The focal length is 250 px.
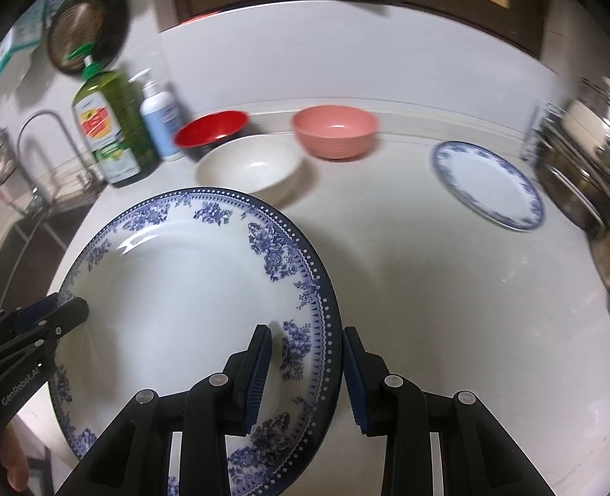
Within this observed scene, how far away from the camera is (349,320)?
7.81 inches

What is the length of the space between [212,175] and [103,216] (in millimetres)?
225

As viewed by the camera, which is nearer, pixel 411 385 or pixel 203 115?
pixel 411 385

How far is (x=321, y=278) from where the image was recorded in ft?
0.400

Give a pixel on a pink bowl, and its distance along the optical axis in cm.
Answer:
(336, 130), 36.0 cm

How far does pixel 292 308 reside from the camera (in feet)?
0.391

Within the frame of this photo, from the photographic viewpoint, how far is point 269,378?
0.103 m

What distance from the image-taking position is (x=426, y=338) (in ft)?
0.599

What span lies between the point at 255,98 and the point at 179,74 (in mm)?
145

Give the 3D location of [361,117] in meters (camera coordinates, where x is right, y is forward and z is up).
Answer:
(0.085, 0.339, 0.198)

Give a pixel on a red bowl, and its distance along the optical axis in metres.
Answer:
(212,128), 0.353 metres

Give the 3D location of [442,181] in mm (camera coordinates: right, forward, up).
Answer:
(191, 307, 95)

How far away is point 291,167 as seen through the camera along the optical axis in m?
0.281

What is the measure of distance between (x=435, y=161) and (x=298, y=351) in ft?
1.089

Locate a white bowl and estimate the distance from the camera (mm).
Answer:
[252,167], 310 mm

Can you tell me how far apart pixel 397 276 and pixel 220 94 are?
0.387m

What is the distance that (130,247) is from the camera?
156mm

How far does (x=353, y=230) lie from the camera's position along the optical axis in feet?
0.844

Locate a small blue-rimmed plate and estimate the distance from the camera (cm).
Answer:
(490, 185), 30.3 cm

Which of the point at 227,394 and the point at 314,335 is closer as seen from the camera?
the point at 227,394

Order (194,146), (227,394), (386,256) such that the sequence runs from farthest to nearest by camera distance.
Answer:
(194,146)
(386,256)
(227,394)
